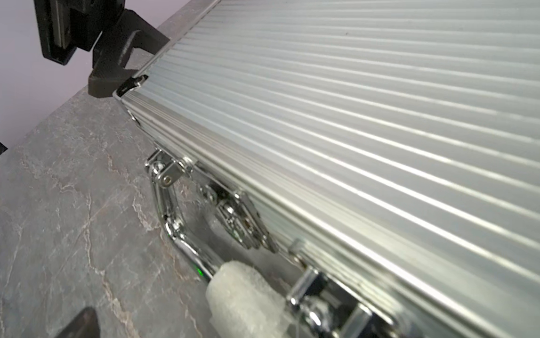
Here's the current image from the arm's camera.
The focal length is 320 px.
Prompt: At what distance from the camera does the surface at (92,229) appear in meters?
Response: 0.204 meters

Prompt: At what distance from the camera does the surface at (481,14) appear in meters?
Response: 0.102 meters

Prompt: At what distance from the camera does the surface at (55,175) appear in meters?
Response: 0.275 meters

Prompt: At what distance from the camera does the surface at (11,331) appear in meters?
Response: 0.177 meters

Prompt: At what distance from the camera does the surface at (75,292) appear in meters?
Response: 0.176 meters

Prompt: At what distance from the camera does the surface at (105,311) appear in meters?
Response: 0.160 meters

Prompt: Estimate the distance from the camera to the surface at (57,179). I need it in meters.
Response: 0.269 meters

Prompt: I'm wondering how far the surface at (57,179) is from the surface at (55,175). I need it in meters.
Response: 0.010 meters

